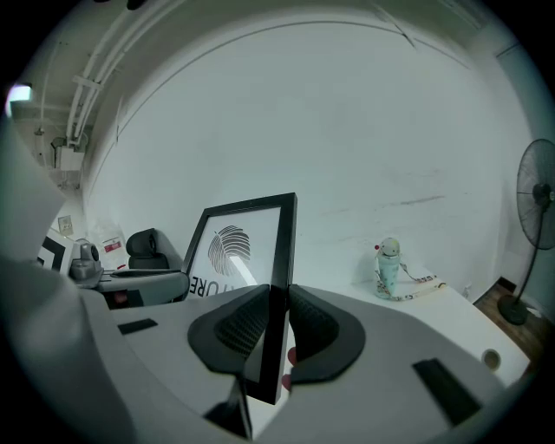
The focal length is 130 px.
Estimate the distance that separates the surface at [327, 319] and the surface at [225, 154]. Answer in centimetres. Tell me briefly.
Around 59.3 centimetres, point to point.
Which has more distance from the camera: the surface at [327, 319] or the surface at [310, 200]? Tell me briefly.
The surface at [310, 200] is farther.
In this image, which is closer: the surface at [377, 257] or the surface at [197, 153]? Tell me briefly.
The surface at [377, 257], I think.
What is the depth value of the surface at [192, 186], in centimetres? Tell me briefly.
Approximately 54.7 centimetres.
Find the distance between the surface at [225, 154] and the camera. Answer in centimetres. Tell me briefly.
It's about 49.0 centimetres away.
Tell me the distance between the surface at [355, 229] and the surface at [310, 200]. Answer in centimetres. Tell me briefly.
About 20.3 centimetres apart.
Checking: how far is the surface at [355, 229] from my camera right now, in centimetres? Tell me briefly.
Estimated at 44.8 centimetres.
